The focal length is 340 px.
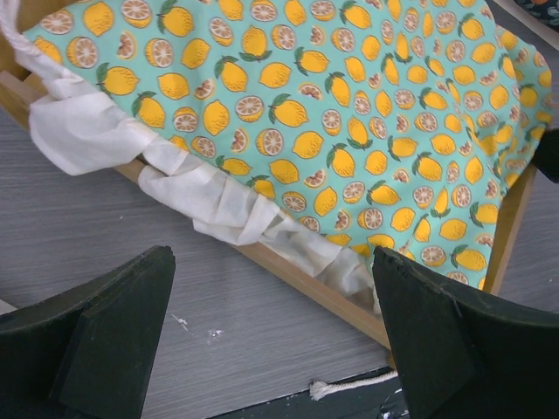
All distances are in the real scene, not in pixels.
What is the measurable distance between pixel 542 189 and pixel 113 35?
0.63m

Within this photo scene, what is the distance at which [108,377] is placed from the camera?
9.0 cm

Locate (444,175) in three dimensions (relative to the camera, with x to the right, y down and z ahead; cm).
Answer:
(14.2, -3.1, 29.6)

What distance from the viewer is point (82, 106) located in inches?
8.60

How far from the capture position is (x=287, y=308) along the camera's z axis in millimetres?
392

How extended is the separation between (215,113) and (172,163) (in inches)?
1.86

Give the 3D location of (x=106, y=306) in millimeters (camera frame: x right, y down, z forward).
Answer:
(-45, 25, 89)

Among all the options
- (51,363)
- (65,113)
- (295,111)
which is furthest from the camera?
(295,111)

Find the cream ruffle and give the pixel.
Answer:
(210,206)

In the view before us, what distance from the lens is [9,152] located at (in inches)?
12.96

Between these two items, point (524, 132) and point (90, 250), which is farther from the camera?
point (524, 132)

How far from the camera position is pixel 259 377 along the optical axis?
14.60 inches

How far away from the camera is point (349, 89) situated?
0.898 ft

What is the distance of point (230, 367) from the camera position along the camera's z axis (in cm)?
36.3

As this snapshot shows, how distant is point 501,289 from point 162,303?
520 mm

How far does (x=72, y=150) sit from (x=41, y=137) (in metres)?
0.02

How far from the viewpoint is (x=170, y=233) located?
365mm

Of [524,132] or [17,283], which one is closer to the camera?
[17,283]
